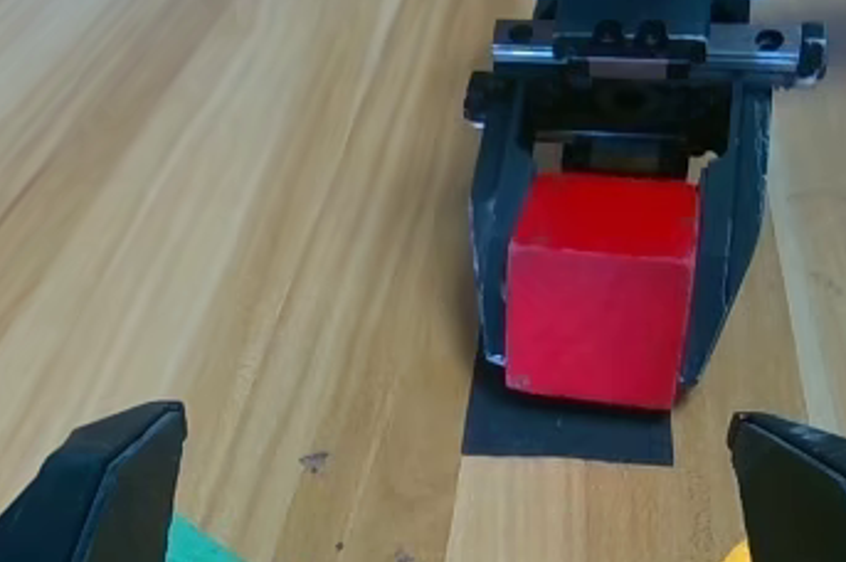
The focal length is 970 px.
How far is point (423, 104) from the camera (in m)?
0.36
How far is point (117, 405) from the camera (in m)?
0.26
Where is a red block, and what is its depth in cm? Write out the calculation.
Position in the image: (600, 272)
Edge pixels: (585, 401), (611, 178)
Size in pixels = √((611 - 585)² + (401 - 178)²) = 225 px
Real size ≈ 5.2 cm
Distance from the camera = focal length · real size / size in pixels = 970 · 5.2 / 225 = 22.4 cm
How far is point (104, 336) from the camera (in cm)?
27.6
